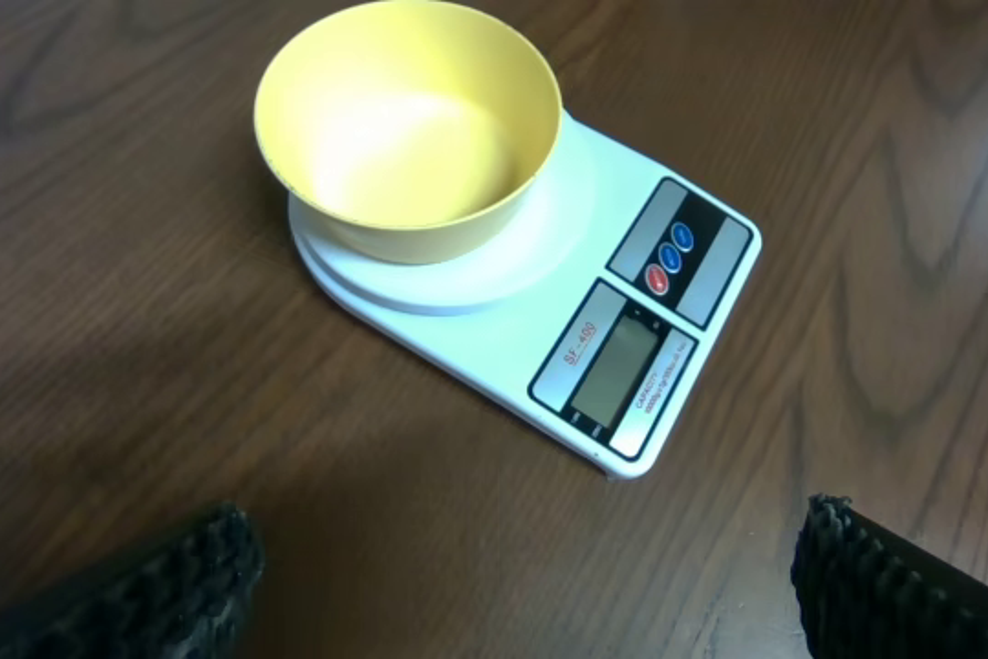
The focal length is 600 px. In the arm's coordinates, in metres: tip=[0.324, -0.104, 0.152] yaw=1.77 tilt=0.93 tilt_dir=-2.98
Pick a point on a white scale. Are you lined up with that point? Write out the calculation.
White scale: at (571, 317)
Spot straight below the gripper: (508, 596)
Error right in the picture ~ 0.024 m
Error up in the picture ~ 0.114 m
Picture right, in the arm's axes = (cos(yaw), sin(yaw)) = (cos(1.77), sin(1.77)) = (-0.198, 0.980)
Picture up, in the arm's axes = (-sin(yaw), cos(yaw)) = (-0.980, -0.198)
Move = error right * picture right + error up * picture up = 0.024 * (-0.198, 0.980) + 0.114 * (-0.980, -0.198) = (-0.116, 0.001) m
Goal = tip + move = (0.324, -0.104) + (-0.116, 0.001) = (0.208, -0.103) m
Distance to move = sqrt((-0.116)**2 + 0.001**2) = 0.116 m
Lined up (within 0.02 m)? 0.116 >= 0.02, so no
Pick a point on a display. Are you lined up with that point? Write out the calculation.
Display: at (612, 376)
Spot straight below the gripper: (508, 596)
Error right in the picture ~ 0.042 m
Error up in the picture ~ 0.088 m
Picture right, in the arm's axes = (cos(yaw), sin(yaw)) = (cos(1.77), sin(1.77)) = (-0.198, 0.980)
Picture up, in the arm's axes = (-sin(yaw), cos(yaw)) = (-0.980, -0.198)
Move = error right * picture right + error up * picture up = 0.042 * (-0.198, 0.980) + 0.088 * (-0.980, -0.198) = (-0.095, 0.024) m
Goal = tip + move = (0.324, -0.104) + (-0.095, 0.024) = (0.229, -0.080) m
Distance to move = sqrt((-0.095)**2 + 0.024**2) = 0.098 m
Lined up (within 0.02 m)? 0.098 >= 0.02, so no
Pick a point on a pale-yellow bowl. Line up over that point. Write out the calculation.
Pale-yellow bowl: at (408, 94)
Spot straight below the gripper: (508, 596)
Error right in the picture ~ -0.055 m
Error up in the picture ~ 0.214 m
Picture right, in the arm's axes = (cos(yaw), sin(yaw)) = (cos(1.77), sin(1.77)) = (-0.198, 0.980)
Picture up, in the arm's axes = (-sin(yaw), cos(yaw)) = (-0.980, -0.198)
Move = error right * picture right + error up * picture up = -0.055 * (-0.198, 0.980) + 0.214 * (-0.980, -0.198) = (-0.199, -0.096) m
Goal = tip + move = (0.324, -0.104) + (-0.199, -0.096) = (0.125, -0.200) m
Distance to move = sqrt((-0.199)**2 + (-0.096)**2) = 0.221 m
Lined up before the move (within 0.02 m)? 0.221 >= 0.02, so no
